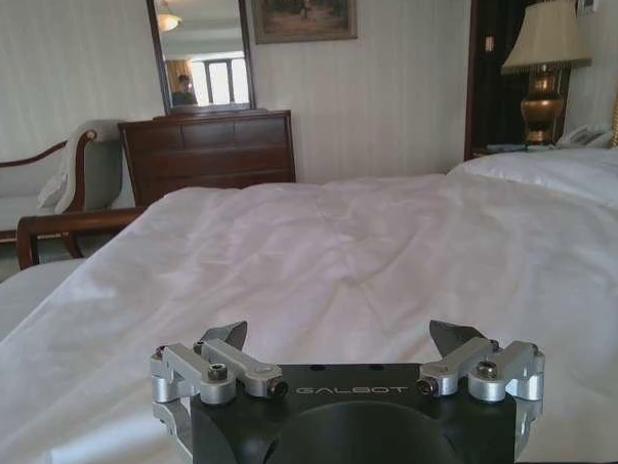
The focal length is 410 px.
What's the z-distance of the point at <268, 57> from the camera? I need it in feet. about 10.4 feet
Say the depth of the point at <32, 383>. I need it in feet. about 1.3 feet
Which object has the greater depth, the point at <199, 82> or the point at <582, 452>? the point at <199, 82>
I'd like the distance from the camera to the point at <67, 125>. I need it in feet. about 10.2 feet
